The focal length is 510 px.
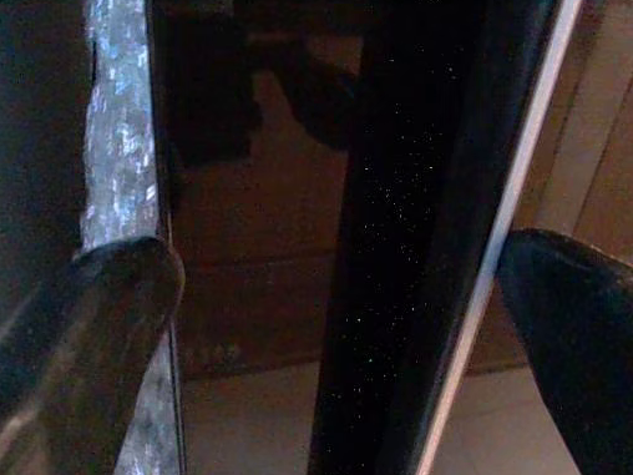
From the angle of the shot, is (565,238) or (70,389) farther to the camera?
(565,238)

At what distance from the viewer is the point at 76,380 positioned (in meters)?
0.06

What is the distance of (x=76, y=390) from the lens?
0.06 m

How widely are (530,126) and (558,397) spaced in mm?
53

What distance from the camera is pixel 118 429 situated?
0.240ft

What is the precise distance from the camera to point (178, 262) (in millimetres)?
100

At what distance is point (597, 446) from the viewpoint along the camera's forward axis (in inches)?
2.86

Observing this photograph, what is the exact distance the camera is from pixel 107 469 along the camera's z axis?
2.77 inches

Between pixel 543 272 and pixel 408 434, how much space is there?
68 millimetres

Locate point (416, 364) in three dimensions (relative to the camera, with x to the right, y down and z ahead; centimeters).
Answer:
(2.5, 3.2, 12.8)

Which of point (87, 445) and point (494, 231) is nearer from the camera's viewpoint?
point (87, 445)

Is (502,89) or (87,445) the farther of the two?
(502,89)

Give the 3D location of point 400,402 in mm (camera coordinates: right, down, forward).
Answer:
(22, 44, 135)

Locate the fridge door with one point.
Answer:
(439, 211)

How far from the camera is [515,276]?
9.7cm

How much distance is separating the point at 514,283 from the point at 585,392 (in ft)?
0.09

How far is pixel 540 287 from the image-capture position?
0.09 metres

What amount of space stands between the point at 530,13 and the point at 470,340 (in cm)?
6.6
